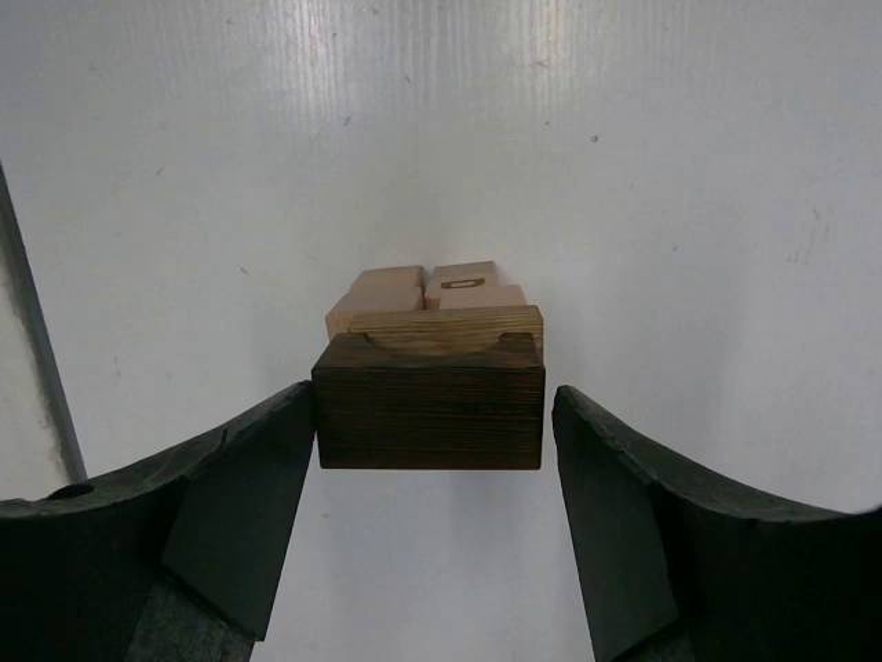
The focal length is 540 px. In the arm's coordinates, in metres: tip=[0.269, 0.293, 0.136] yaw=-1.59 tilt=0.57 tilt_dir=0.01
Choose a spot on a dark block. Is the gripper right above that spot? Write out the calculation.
Dark block: pixel (430, 422)
Going straight down, the gripper lands at: (432, 395)
Gap right in the picture ~ 0.000 m
Gap up in the picture ~ -0.003 m
Picture right, in the arm's axes = (cos(yaw), sin(yaw)) = (cos(-1.59), sin(-1.59)) = (-0.019, -1.000)
Picture up, in the arm's axes = (-sin(yaw), cos(yaw)) = (1.000, -0.019)
Move = gap right * picture right + gap up * picture up = 0.000 * (-0.019, -1.000) + (-0.003) * (1.000, -0.019) = (-0.003, 0.000) m
Target = tip + move = (0.269, 0.293) + (-0.003, 0.000) = (0.266, 0.293) m
Length of the move = sqrt((-0.003)**2 + 0.000**2) = 0.003 m
Lined up (within 0.02 m)? 0.003 < 0.02, so yes
